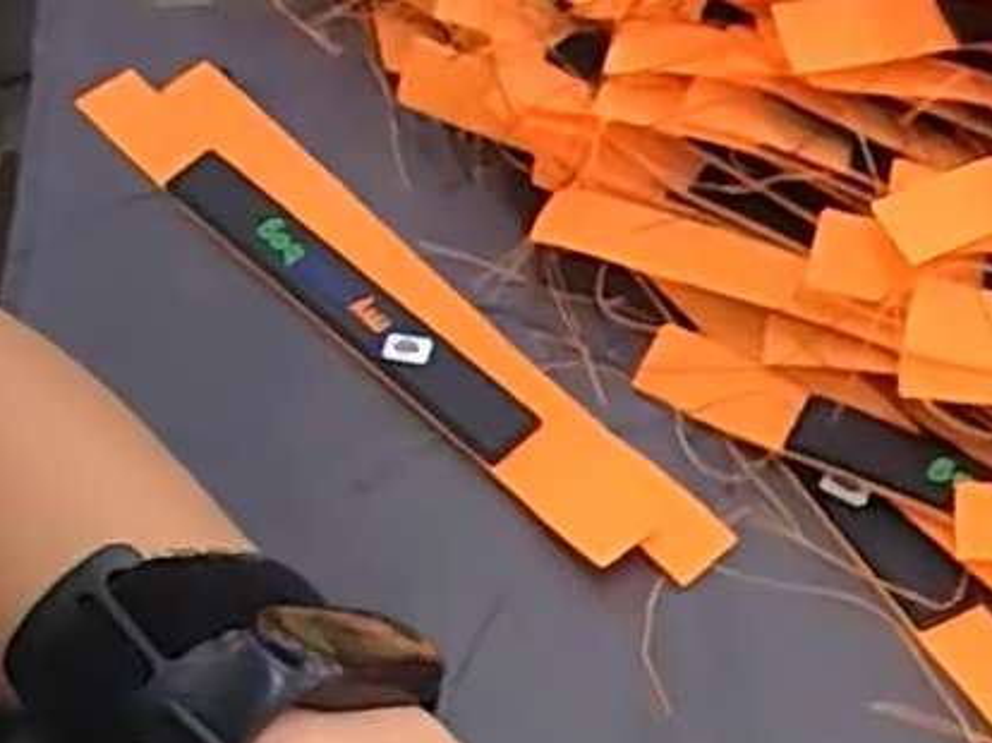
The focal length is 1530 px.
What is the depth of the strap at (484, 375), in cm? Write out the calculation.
Endpoints: (126, 71), (693, 584)
True size ≈ 20.9 cm
Size in pixels = sqrt((693 - 126)^2 + (584 - 71)^2) = 765 px
Depth = focal length * true size / size in pixels = 1530 * 20.9 / 765 = 41.8 cm
